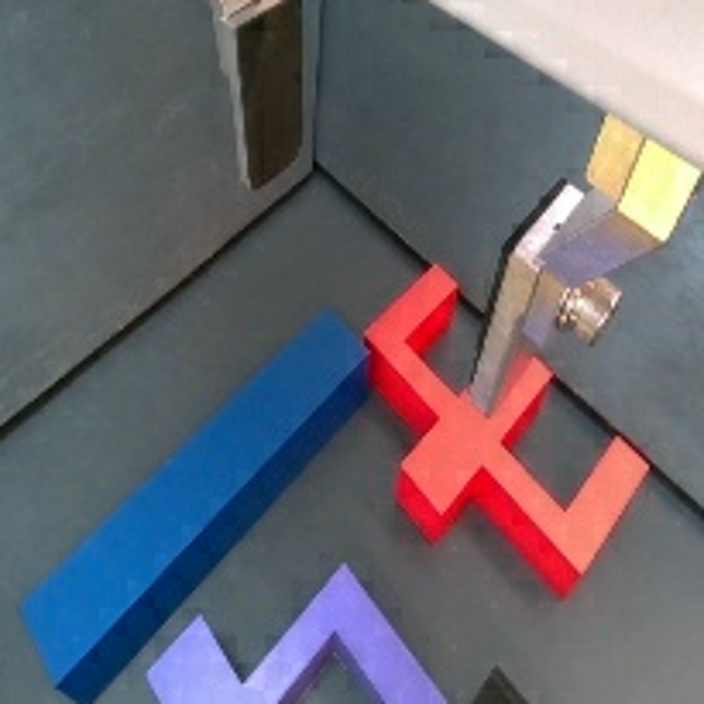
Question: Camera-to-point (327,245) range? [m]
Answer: 0.409 metres.

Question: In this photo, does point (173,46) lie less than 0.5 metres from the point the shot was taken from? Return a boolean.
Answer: True

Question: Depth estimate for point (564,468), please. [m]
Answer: 0.324 metres.

